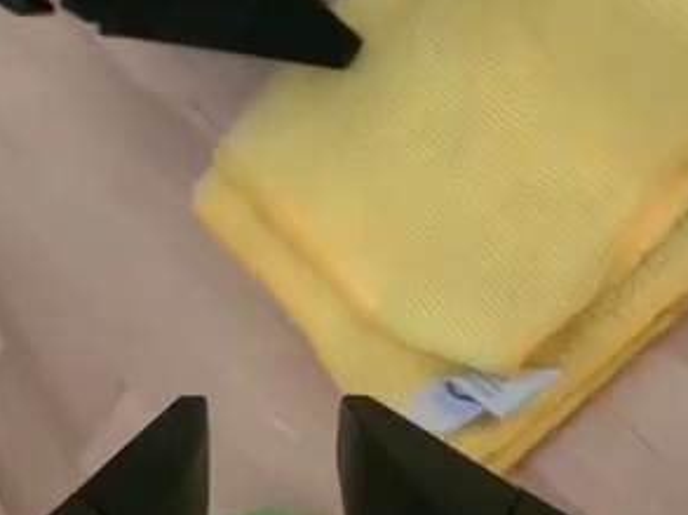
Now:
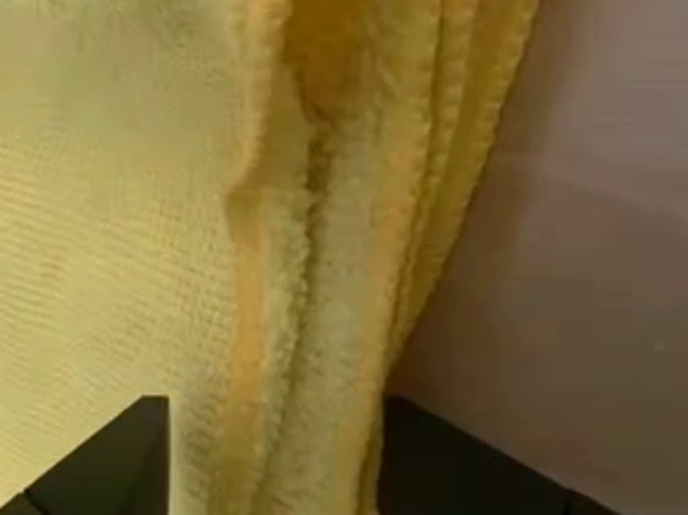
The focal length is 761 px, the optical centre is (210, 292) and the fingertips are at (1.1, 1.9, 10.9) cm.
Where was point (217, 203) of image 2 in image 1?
[669, 161]
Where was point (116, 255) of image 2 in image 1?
[562, 155]
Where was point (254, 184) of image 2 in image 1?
out of view
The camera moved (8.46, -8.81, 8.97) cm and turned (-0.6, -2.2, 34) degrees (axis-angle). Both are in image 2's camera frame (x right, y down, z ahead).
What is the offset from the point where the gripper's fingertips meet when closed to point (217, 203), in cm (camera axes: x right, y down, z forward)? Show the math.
Same point in image 1: (669, 161)
Lens distortion: small
With the camera's turn undone = (669, 161) rotated by (0.6, 2.2, -34) degrees = (550, -98)
Shift in x = 550 − 217 = 333 px
Pixels from centre = 550 − 210 = 340 px
Depth = (focal length × move right − pixels from centre × move ahead) / shift = (761 × 8.46 − 340 × 8.97) / 333 = (6438.06 − 3049.8) / 333 = 3388.26 / 333 = 10.2 cm
Right of the camera = (x − centre x) × depth / focal length = (217 − 210) × 10.2 / 761 = 0.1 cm
Down from the camera = (y − centre y) × depth / focal length = (203 − 292) × 10.2 / 761 = -1.2 cm
Offset = (right, down, depth) − fingertips = (0.1, -1.2, 10.2) − (1.1, 1.9, 10.9) = (-1.0, -3.1, -0.7) cm
Is that point where the fingertips would close? no
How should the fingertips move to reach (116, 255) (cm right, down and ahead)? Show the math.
Same point in image 1: (562, 155)
Lens distortion: small
With the camera's turn undone = (562, 155) rotated by (0.6, 2.2, -34) degrees = (455, -40)
Shift in x = 455 − 116 = 339 px
Pixels from centre = 455 − 210 = 245 px
Depth = (focal length × move right − pixels from centre × move ahead) / shift = (761 × 8.46 − 245 × 8.97) / 339 = (6438.06 − 2197.65) / 339 = 4240.41 / 339 = 12.5 cm
Right of the camera = (x − centre x) × depth / focal length = (116 − 210) × 12.5 / 761 = -1.5 cm
Down from the camera = (y − centre y) × depth / focal length = (255 − 292) × 12.5 / 761 = -0.6 cm
Offset = (right, down, depth) − fingertips = (-1.5, -0.6, 12.5) − (1.1, 1.9, 10.9) = (-2.6, -2.5, 1.6) cm
Is that point where the fingertips would close? no
